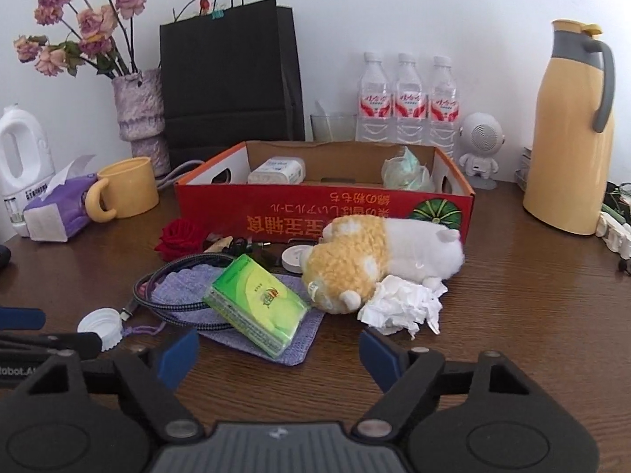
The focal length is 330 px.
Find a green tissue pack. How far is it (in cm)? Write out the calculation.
Location: (247, 296)
Edge pixels: (221, 274), (294, 334)
Span in pixels = sqrt((294 - 221)^2 + (334 - 274)^2) = 94 px
Real span ≈ 6.5 cm
Distance from the camera = focal length * real span / span in pixels = 330 * 6.5 / 94 = 22.8 cm
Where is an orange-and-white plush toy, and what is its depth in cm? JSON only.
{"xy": [360, 250], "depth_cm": 24.0}
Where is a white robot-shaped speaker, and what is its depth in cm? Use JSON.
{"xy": [482, 139], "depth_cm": 46.1}
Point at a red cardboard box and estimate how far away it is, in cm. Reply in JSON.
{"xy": [343, 172], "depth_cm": 52.5}
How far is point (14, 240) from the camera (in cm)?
47.0
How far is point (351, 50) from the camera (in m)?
0.520
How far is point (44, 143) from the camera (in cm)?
46.2
